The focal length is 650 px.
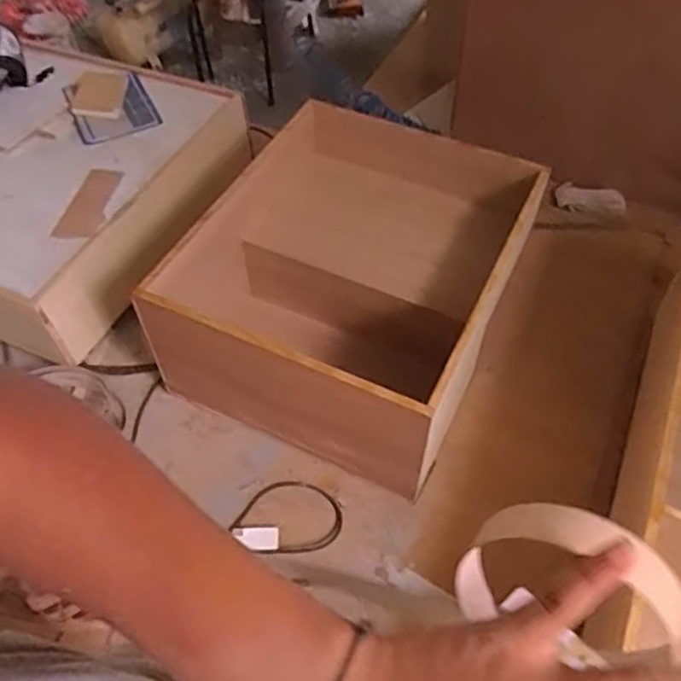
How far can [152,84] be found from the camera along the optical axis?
6.873 feet

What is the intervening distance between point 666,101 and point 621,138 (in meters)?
0.18

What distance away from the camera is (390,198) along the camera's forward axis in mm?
1777

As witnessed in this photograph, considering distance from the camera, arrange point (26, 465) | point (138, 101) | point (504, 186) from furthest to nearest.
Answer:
point (138, 101) → point (504, 186) → point (26, 465)

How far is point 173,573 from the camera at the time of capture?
266 mm

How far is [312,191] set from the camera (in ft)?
5.87

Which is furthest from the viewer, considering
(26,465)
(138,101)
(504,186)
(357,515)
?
(138,101)

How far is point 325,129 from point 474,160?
1.320 ft

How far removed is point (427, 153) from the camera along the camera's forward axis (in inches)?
67.21

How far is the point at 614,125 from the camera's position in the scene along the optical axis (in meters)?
2.18

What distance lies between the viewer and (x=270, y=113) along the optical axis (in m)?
2.76

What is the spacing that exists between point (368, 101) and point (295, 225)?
910 mm

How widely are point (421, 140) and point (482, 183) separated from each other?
0.20 m

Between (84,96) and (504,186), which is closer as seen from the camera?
(504,186)

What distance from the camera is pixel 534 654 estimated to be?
24.9 cm

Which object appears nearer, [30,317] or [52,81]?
[30,317]

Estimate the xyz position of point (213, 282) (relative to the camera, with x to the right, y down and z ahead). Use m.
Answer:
(-0.340, -0.157, 1.738)

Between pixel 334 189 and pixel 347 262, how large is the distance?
20.7 cm

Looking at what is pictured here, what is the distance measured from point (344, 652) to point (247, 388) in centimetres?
133.9

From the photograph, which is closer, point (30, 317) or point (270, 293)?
point (30, 317)

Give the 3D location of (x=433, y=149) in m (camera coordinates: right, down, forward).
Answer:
(0.245, -0.500, 1.698)

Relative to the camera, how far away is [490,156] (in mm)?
1654

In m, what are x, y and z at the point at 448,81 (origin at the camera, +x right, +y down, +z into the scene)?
(0.421, -1.011, 2.530)
